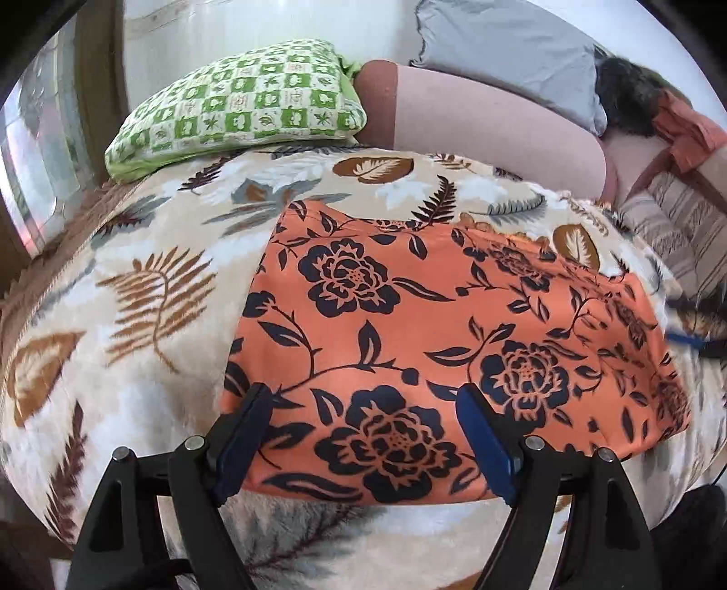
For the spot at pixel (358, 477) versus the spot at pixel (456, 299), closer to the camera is the spot at pixel (358, 477).
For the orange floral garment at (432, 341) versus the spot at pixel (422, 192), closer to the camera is the orange floral garment at (432, 341).
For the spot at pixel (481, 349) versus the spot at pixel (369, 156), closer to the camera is the spot at pixel (481, 349).
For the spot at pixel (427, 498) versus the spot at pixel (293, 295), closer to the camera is the spot at pixel (427, 498).
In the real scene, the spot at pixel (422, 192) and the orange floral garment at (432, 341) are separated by 28 centimeters, point to point.
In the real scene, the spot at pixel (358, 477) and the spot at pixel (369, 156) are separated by 49 centimeters, point to point.
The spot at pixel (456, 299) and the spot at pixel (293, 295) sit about 12 centimeters from each other.
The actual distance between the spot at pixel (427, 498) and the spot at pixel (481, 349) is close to 10 centimeters.
